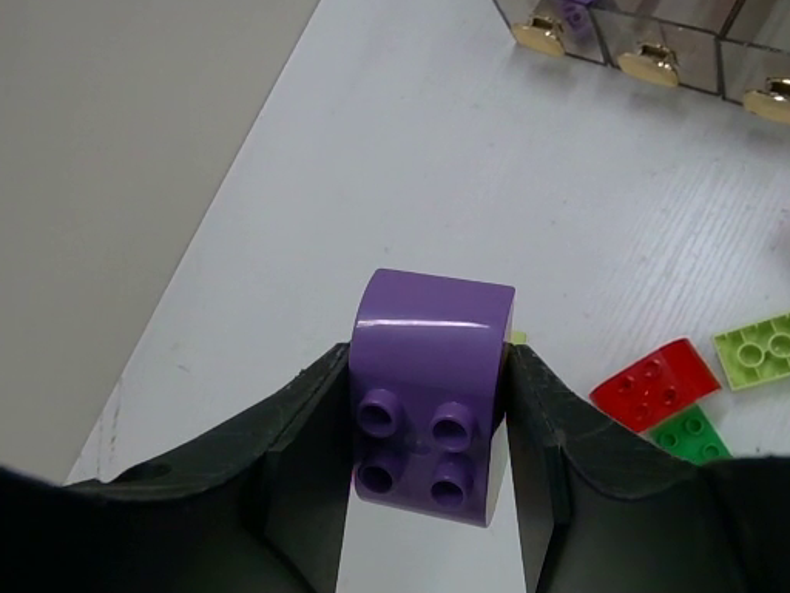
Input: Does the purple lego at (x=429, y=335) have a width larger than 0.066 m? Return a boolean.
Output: False
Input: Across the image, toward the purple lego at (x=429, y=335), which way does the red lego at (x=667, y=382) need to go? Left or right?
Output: Left
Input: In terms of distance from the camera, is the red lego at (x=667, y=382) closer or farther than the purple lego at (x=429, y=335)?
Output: Farther
